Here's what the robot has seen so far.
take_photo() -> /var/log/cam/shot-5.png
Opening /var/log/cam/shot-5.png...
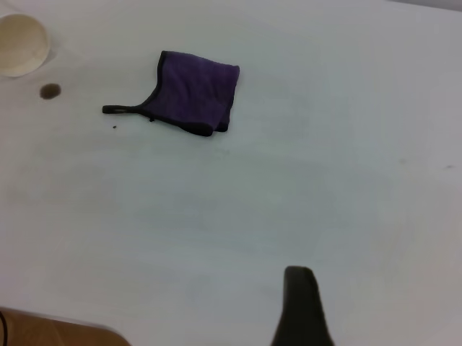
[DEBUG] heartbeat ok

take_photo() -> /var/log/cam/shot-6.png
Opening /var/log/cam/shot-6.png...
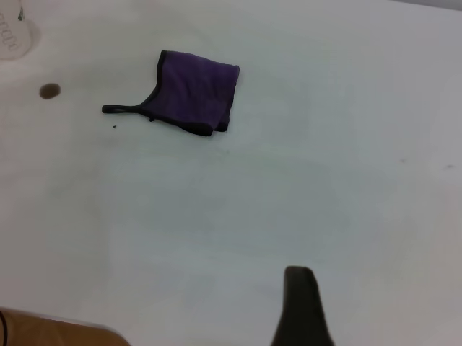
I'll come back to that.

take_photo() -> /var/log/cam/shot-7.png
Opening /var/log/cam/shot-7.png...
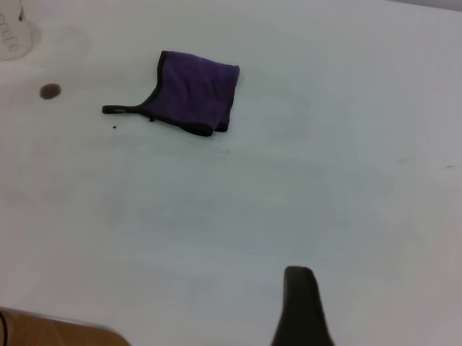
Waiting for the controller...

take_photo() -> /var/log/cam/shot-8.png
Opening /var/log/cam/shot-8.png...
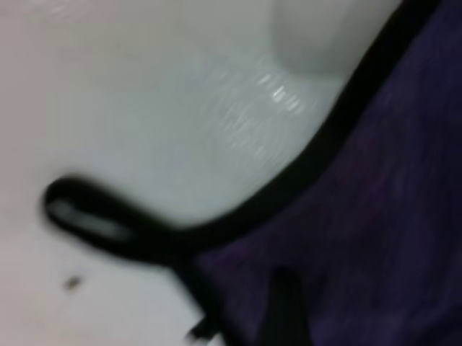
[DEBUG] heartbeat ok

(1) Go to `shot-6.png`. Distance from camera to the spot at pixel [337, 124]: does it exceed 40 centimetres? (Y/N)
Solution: Y
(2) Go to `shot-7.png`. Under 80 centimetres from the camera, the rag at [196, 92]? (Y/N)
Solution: Y
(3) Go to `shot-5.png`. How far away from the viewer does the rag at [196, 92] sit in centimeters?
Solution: 59.4
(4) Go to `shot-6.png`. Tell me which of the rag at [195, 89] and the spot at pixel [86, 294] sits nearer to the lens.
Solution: spot at pixel [86, 294]
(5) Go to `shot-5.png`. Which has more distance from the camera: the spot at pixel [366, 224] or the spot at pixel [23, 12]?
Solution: spot at pixel [23, 12]
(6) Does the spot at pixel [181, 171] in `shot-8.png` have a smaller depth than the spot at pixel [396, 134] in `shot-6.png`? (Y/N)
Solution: Y
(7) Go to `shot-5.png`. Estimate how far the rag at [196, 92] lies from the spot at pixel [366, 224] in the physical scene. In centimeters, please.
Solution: 27.7
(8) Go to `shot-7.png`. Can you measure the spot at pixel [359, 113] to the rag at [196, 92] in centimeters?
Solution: 22.1
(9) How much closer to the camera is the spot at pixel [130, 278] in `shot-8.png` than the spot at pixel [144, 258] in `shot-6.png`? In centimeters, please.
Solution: 32.8
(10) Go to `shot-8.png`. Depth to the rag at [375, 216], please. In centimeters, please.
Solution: 13.2
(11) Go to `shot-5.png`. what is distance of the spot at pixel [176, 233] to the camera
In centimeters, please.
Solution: 49.7
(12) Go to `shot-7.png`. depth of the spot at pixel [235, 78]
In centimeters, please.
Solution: 60.9
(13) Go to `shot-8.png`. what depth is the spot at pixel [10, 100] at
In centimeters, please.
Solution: 14.6
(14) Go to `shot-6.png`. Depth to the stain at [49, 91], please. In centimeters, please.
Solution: 59.6
